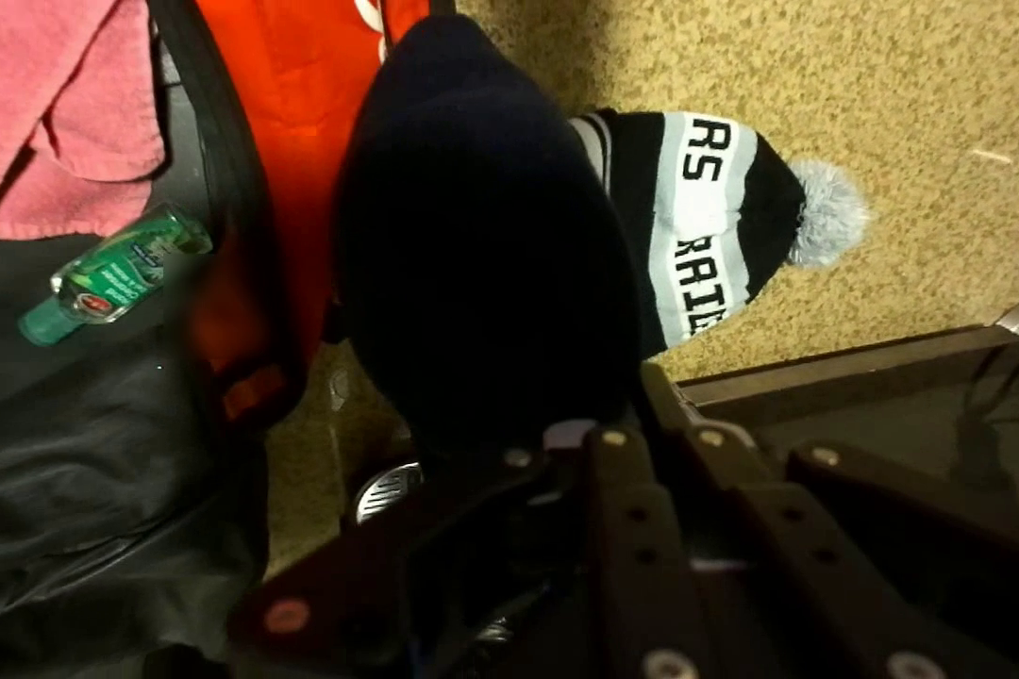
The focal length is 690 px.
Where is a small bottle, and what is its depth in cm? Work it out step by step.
Position in the image: (105, 281)
Endpoints: (24, 336), (196, 221)
Span in pixels = sqrt((196 - 24)^2 + (336 - 221)^2) = 207 px
Actual span ≈ 12.0 cm
Depth = focal length * actual span / span in pixels = 690 * 12.0 / 207 = 40.0 cm
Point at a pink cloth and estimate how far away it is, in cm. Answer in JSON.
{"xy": [25, 109], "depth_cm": 31.3}
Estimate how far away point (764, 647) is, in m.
0.08
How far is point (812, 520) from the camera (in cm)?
9.7
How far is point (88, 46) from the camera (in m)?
0.32
